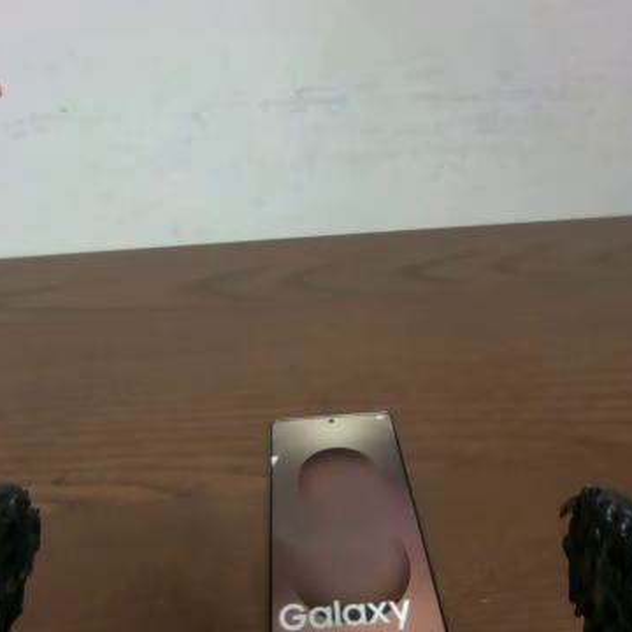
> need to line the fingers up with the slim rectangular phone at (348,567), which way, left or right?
right
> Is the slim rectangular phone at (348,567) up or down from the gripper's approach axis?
down
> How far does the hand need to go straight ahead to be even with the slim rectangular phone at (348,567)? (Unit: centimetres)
about 11.6 centimetres
